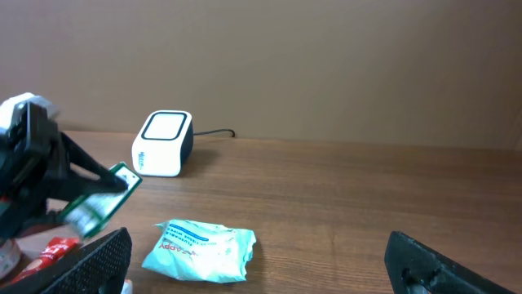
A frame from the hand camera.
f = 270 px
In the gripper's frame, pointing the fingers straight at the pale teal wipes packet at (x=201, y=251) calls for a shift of 63 millimeters left and 153 millimeters down.
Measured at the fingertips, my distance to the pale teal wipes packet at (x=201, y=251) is 217 millimeters.
